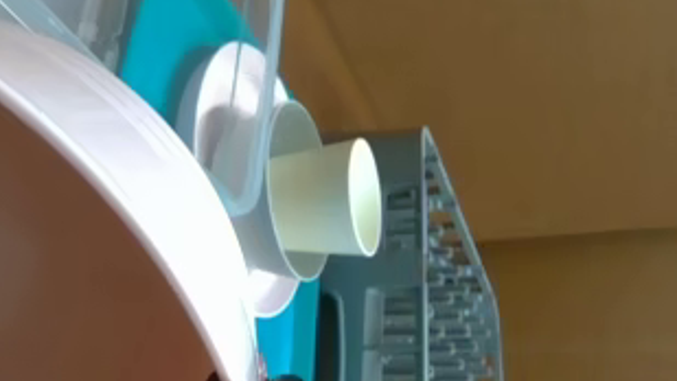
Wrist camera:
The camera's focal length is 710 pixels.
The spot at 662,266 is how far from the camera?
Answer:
119.8 centimetres
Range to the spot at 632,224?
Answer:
116.9 centimetres
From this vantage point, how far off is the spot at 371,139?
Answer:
68.0 centimetres
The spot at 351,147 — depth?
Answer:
44.8 centimetres
